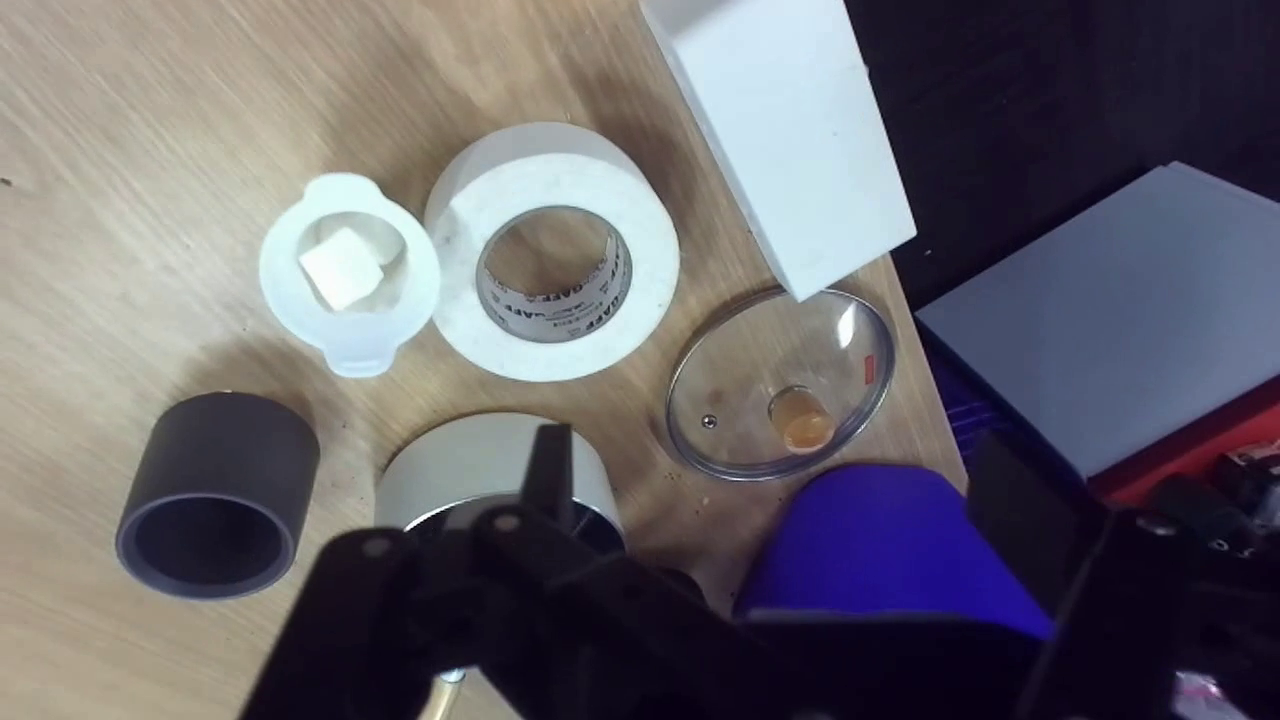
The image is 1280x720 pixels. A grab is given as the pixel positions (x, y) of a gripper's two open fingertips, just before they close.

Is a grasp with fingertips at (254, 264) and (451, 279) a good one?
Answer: Yes

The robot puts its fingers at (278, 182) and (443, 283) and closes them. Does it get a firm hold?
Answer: Yes

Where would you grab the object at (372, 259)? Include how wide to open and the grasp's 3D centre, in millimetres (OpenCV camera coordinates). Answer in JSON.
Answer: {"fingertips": [[259, 219], [451, 270]], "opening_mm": 90, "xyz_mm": [-138, -58, 362]}

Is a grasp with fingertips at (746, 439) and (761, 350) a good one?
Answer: No

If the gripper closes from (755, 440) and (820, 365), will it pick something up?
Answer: Yes

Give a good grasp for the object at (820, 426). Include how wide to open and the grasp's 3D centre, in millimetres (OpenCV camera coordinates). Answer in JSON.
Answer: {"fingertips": [[757, 426], [829, 386]], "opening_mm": 56, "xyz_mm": [104, 29, 500]}

